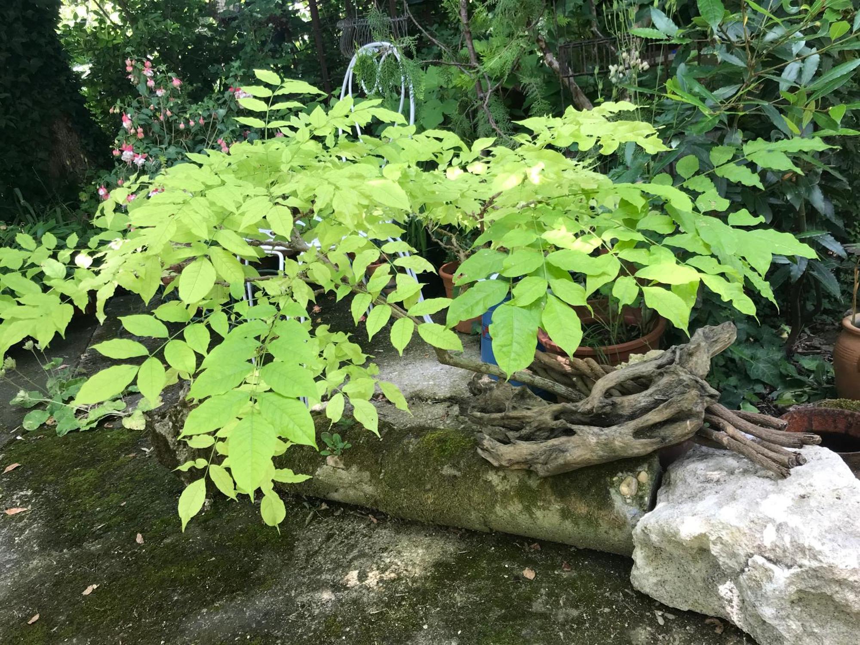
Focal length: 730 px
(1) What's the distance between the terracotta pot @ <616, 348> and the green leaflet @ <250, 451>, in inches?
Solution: 38.8 inches
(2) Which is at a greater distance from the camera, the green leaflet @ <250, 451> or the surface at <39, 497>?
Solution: The surface at <39, 497>
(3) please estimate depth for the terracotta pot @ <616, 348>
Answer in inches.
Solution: 62.5 inches
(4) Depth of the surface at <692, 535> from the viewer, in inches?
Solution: 44.0 inches
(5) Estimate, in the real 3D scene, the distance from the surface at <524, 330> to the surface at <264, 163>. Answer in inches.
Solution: 21.2 inches
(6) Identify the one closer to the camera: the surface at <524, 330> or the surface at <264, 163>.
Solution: The surface at <524, 330>
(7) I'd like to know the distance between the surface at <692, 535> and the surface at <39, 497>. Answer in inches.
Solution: 56.1 inches
